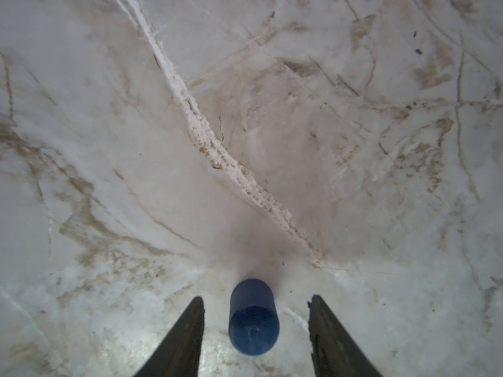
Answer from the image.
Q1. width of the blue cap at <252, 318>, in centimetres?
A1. Roughly 2.3 cm

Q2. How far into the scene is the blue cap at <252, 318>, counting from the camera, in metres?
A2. Roughly 0.101 m

